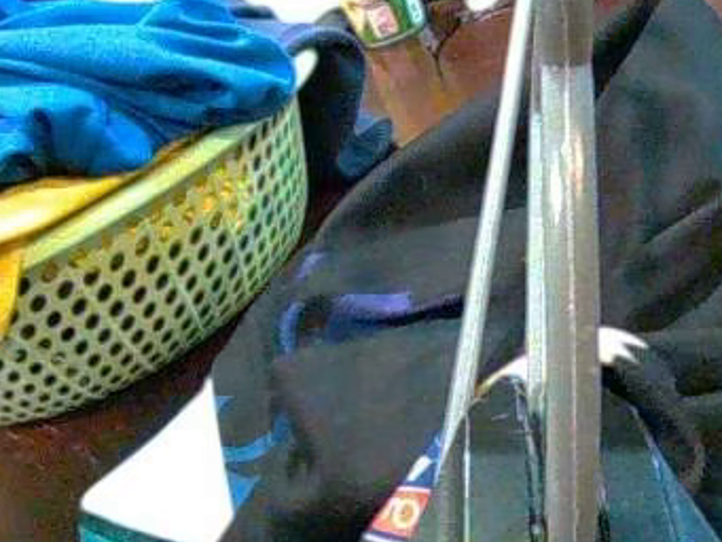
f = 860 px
the surface at x=221, y=263 depth (centimeters): 39
the basket at x=115, y=295 depth (centimeters): 35
the surface at x=181, y=507 depth (centimeters): 26
the surface at x=337, y=373 depth (centimeters): 21
the surface at x=701, y=73 depth (centimeters): 22
the surface at x=151, y=468 depth (centimeters): 29
the surface at x=151, y=468 to the basket at x=115, y=295 straight line (centimeters): 9
